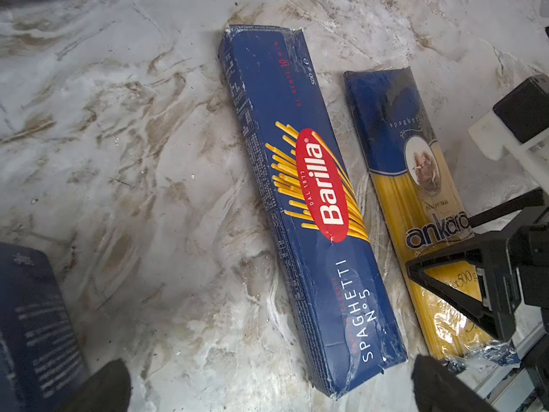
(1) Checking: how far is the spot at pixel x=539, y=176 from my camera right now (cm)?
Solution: 18.3 cm or so.
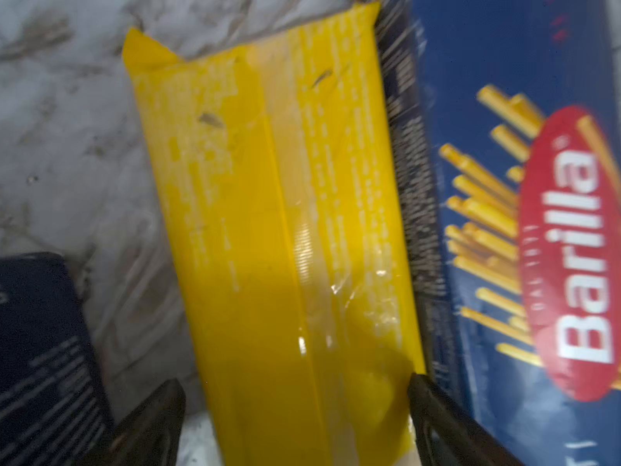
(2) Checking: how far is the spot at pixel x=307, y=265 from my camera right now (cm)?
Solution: 8.0 cm or so.
